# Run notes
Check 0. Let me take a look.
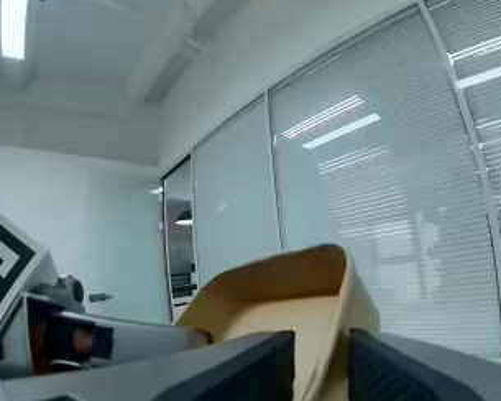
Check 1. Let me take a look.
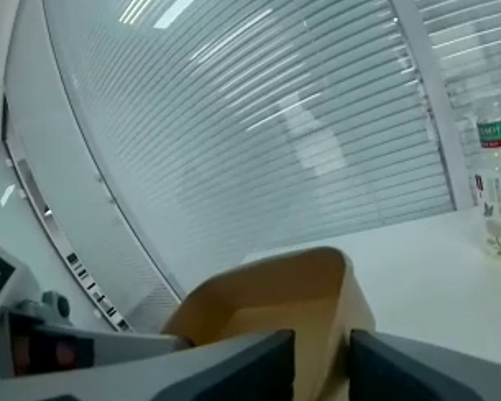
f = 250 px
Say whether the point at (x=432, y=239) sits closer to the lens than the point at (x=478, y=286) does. no
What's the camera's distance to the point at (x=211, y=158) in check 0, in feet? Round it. 7 feet
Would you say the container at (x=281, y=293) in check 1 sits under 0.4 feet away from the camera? no
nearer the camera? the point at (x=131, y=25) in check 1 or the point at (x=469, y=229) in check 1 the point at (x=469, y=229) in check 1
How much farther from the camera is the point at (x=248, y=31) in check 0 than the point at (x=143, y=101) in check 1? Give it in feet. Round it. 4 feet
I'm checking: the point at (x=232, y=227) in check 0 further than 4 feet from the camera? yes
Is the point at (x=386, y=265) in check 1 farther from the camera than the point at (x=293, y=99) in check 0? no
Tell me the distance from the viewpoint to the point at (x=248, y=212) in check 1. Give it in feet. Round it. 2 feet
